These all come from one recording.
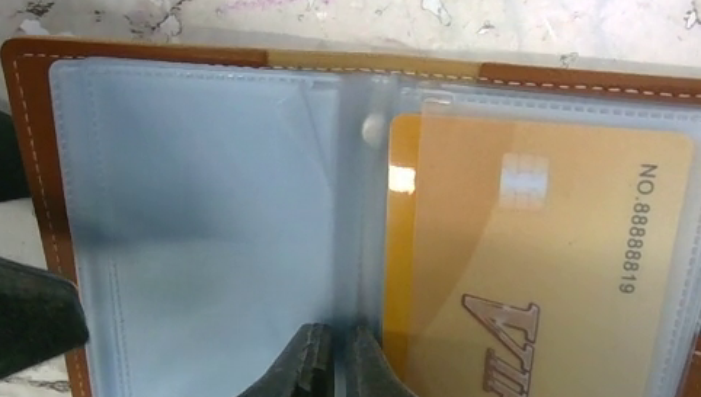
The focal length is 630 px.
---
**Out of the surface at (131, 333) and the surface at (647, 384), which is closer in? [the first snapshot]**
That's the surface at (647, 384).

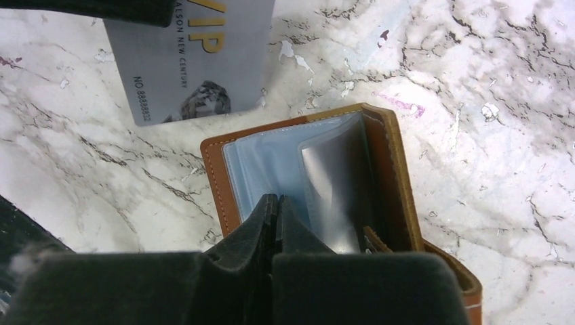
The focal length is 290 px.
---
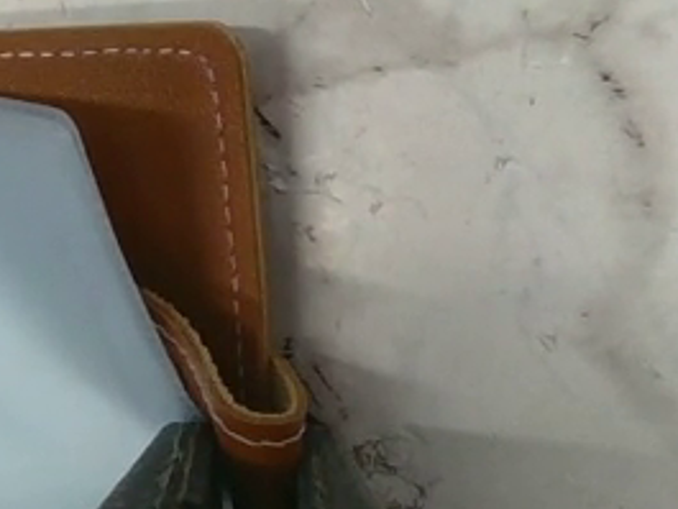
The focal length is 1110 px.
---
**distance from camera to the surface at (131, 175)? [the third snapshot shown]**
The surface at (131, 175) sits about 14 centimetres away.

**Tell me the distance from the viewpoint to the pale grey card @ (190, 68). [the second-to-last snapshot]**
It's about 11 centimetres away.

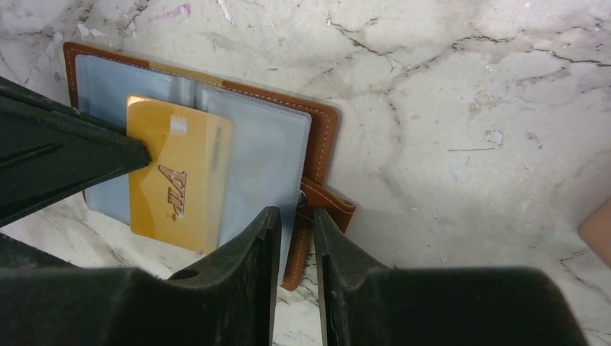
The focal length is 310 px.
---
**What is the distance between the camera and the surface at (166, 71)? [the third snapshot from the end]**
Roughly 11 centimetres from the viewpoint.

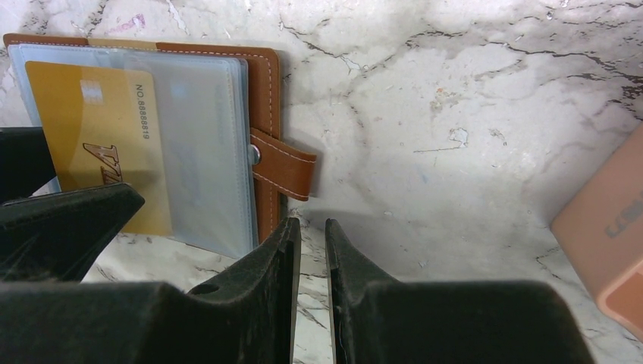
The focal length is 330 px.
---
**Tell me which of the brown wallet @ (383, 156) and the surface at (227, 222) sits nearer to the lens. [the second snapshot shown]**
Going with the brown wallet @ (383, 156).

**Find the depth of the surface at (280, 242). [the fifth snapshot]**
It's roughly 11 centimetres from the lens.

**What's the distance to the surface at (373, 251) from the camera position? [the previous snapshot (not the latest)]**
16 centimetres from the camera.

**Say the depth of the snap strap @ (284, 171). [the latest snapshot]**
Depth: 14 centimetres.

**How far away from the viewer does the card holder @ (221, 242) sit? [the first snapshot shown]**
Roughly 14 centimetres.

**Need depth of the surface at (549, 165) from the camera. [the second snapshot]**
Its depth is about 14 centimetres.

